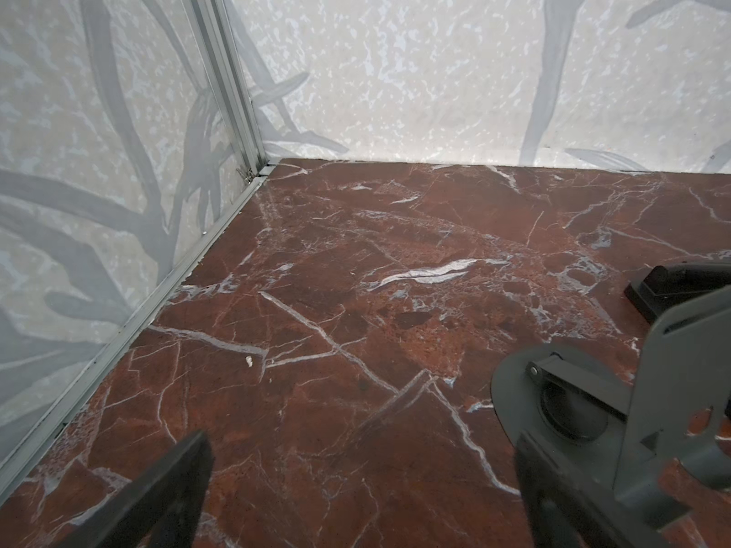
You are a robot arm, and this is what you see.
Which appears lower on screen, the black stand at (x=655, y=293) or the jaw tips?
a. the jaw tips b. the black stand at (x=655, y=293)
a. the jaw tips
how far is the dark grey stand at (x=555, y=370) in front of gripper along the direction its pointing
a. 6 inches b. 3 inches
b. 3 inches
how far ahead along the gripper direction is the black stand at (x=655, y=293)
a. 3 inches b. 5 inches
b. 5 inches
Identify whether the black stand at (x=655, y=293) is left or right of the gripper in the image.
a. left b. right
b. right
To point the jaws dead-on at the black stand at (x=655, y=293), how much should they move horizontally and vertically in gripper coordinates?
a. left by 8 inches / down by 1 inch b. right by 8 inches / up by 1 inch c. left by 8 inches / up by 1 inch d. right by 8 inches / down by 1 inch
d. right by 8 inches / down by 1 inch
